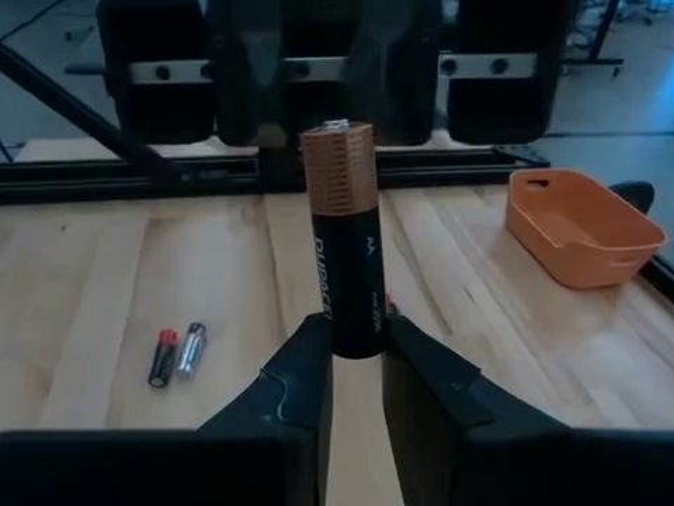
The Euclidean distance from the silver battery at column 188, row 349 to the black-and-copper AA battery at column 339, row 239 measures 295 millimeters.
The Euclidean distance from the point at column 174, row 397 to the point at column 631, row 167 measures 3101 millimeters.
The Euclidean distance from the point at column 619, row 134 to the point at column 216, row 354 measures 3551 millimeters.
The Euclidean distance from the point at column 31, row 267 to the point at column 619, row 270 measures 577 millimeters.
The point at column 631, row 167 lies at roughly 2762 millimeters from the camera.
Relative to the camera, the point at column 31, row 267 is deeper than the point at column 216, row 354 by 60 millimeters.
